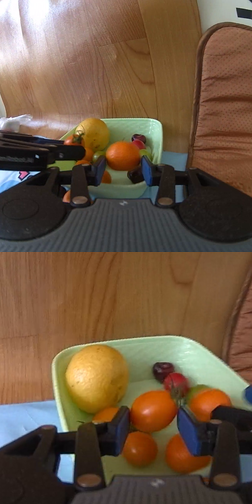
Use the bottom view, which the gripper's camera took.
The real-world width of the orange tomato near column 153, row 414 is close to 3.0 cm.
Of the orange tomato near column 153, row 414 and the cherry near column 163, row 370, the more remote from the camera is the cherry.
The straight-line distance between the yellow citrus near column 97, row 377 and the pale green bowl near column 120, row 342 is 7.5 cm.
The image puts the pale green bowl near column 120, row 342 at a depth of 25.3 cm.
